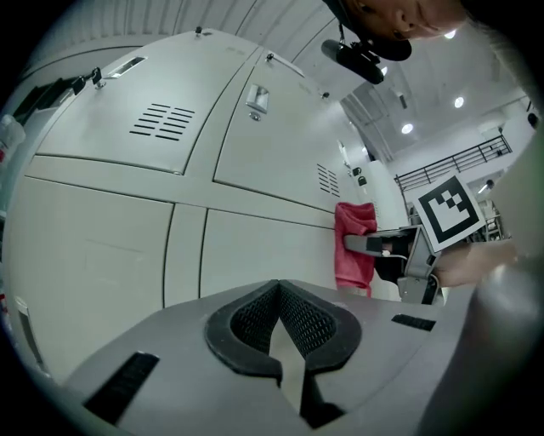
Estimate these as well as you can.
The cloth at 353,271 lies at roughly 189 millimetres from the camera.
The real-world distance between the cloth at 353,271 and the point at 154,225 is approximately 273 millimetres.
Of the point at 227,179 and the point at 173,246, the one sitting further away is the point at 227,179.
The point at 342,219 and the point at 328,151 sit about 202 millimetres from each other.
Depth-wise, of the point at 307,152 and the point at 154,225, the nearer is the point at 154,225.
The camera depth at the point at 271,324 is 87 millimetres.
